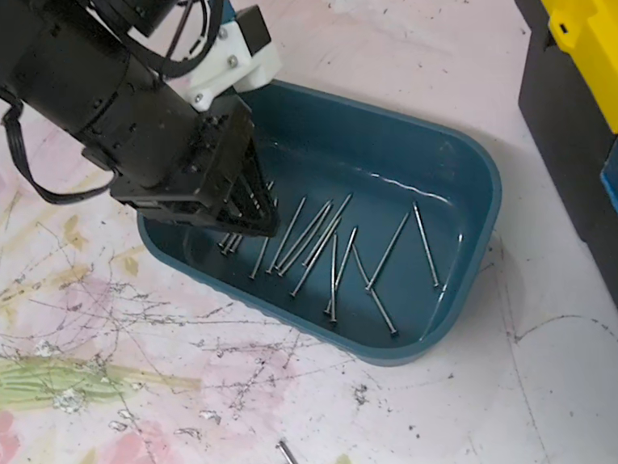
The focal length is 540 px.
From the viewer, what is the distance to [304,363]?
1.308 feet

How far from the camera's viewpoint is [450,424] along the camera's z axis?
36.5 cm

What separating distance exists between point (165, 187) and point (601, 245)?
28.6cm

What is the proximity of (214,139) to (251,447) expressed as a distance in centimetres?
20.2

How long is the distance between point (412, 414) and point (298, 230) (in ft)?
0.520

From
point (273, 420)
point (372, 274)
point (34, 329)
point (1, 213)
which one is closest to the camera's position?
point (273, 420)

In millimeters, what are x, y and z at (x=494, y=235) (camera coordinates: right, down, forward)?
(138, 3, 420)

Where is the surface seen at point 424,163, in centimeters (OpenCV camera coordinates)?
(8.6, -4.8, 42.1)

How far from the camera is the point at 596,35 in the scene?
0.959ft

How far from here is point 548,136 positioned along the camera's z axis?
40.9cm

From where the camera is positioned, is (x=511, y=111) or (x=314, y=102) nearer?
(x=314, y=102)

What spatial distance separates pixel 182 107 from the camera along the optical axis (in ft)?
1.045

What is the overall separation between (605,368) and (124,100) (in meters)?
0.338

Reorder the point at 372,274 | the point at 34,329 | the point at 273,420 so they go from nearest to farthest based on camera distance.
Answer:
the point at 273,420, the point at 372,274, the point at 34,329

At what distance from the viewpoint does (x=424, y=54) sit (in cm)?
50.9

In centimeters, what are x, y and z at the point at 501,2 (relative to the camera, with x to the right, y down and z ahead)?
(17.5, -19.7, 52.2)

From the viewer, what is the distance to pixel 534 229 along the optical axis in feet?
1.370

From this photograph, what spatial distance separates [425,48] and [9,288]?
1.411 feet

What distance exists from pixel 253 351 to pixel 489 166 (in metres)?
0.207

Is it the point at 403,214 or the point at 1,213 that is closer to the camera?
the point at 403,214

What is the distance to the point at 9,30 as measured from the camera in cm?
22.9

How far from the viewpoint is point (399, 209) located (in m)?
0.439
